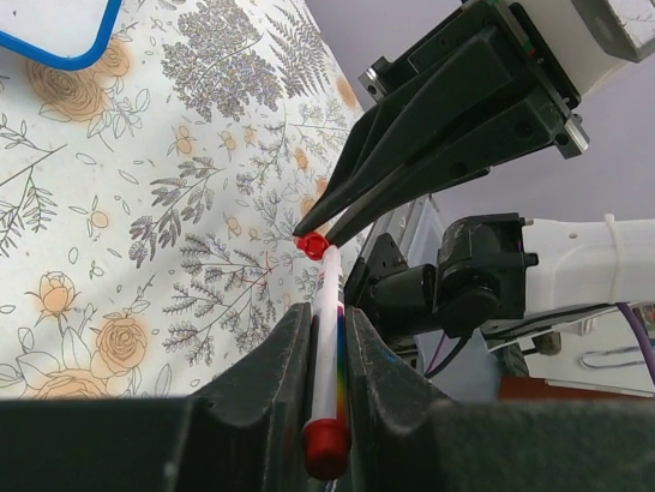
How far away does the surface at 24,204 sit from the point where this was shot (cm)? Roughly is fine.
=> 21cm
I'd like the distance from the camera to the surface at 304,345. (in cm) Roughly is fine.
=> 11cm
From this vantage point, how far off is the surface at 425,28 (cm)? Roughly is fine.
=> 57cm
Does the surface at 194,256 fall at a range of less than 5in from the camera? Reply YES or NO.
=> NO
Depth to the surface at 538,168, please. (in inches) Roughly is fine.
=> 25in
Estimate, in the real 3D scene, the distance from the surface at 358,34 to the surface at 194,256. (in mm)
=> 427mm
